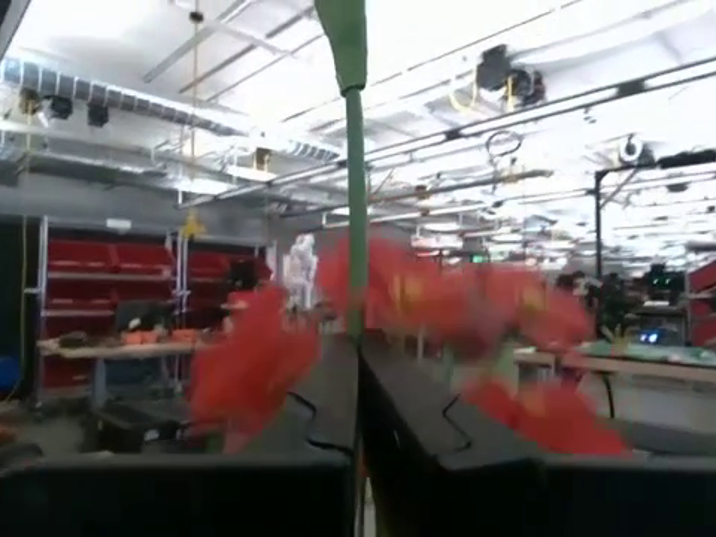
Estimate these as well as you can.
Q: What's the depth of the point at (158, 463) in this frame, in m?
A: 0.033 metres.
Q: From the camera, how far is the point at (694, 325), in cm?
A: 282.4 centimetres.
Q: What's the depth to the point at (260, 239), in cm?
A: 496.3 centimetres.
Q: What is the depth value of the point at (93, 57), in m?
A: 3.490 metres.
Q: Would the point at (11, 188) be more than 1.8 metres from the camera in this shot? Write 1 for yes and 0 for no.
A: 1
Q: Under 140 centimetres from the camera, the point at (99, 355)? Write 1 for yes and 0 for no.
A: 0
